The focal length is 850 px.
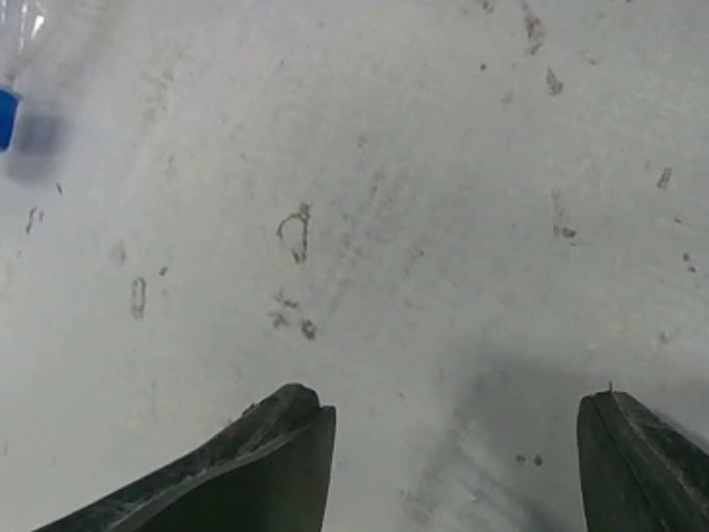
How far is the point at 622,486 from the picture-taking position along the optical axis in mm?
109

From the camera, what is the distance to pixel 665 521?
0.280ft

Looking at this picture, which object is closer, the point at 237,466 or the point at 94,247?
the point at 237,466

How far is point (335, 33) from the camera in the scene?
0.709ft

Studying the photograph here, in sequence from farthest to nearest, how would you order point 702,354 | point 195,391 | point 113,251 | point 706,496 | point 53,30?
point 53,30, point 113,251, point 195,391, point 702,354, point 706,496

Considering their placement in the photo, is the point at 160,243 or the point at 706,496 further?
the point at 160,243

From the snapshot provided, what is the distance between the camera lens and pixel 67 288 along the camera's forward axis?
0.269 m

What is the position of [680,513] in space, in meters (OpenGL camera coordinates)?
(0.034, -0.026, -0.083)

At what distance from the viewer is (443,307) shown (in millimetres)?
183

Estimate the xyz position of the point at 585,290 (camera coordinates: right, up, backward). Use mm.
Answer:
(46, -5, -163)

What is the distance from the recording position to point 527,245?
172mm

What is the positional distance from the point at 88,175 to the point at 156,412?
0.265 feet

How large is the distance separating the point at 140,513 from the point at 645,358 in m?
0.099

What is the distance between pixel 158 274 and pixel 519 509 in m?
0.126

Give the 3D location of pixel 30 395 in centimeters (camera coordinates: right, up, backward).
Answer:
(-9.8, -4.0, -27.3)

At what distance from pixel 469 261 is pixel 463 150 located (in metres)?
0.025

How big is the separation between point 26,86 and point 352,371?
6.80 inches

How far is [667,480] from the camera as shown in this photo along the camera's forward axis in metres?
0.093

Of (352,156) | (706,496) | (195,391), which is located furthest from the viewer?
(195,391)

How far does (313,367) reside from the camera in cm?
20.3

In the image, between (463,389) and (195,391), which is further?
(195,391)

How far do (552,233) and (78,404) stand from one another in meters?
0.156

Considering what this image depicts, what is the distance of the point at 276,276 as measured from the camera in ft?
0.707
